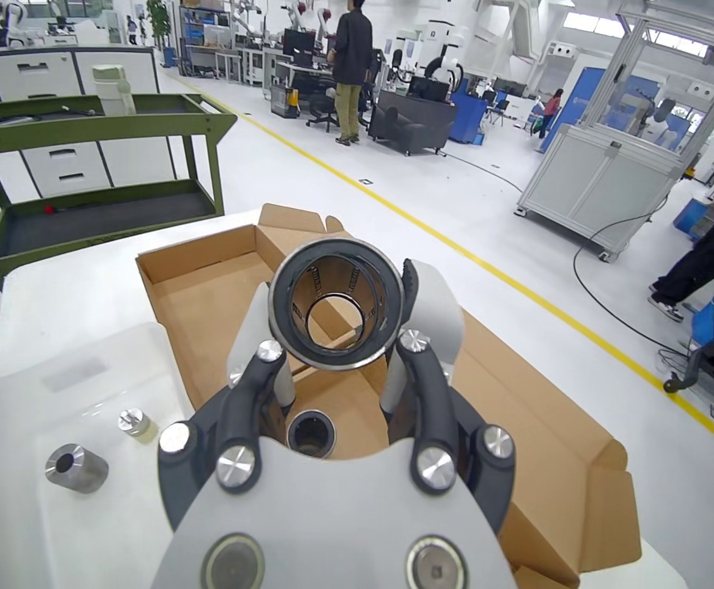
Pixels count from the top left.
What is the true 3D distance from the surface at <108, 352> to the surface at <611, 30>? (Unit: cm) 841.2
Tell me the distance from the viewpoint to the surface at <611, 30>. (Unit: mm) 4365
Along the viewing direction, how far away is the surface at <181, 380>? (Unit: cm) 27.5
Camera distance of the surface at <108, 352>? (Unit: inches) 11.7
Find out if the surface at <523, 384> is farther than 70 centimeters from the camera no
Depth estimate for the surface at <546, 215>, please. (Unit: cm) 237.3
